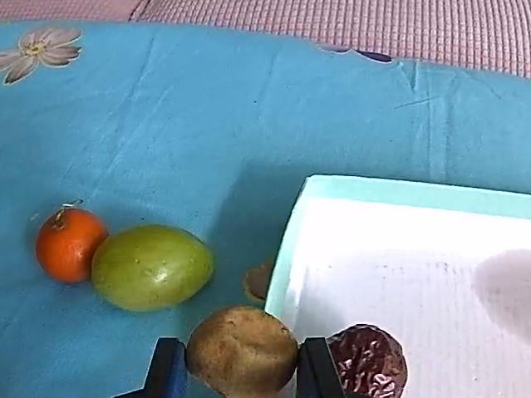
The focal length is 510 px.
Q: If the camera fired its flash, would the small tan fruit at (240, 350) catch more of that light than the green fruit at (148, 267)?
A: Yes
Q: Going by the picture, should the green fruit at (148, 267) be shifted left or right to make it more off-centre?
A: Left
Q: If the image were wrongly displayed as its mirror image, which way would one look from the green fruit at (148, 267) to find the large dark wrinkled fruit at (370, 357), right or left?
A: Left
Q: If the camera were level and pointing due north, would the large dark wrinkled fruit at (370, 357) be toward the west or east?
A: East
Q: If the photo is rotated 90 degrees clockwise, which ends up farther left: the small tan fruit at (240, 350) or the green fruit at (148, 267)?
A: The small tan fruit
Q: If the gripper traveled in a straight line from the camera to each object, which trip would be shorter, the small tan fruit at (240, 350) or the green fruit at (148, 267)?
A: The small tan fruit
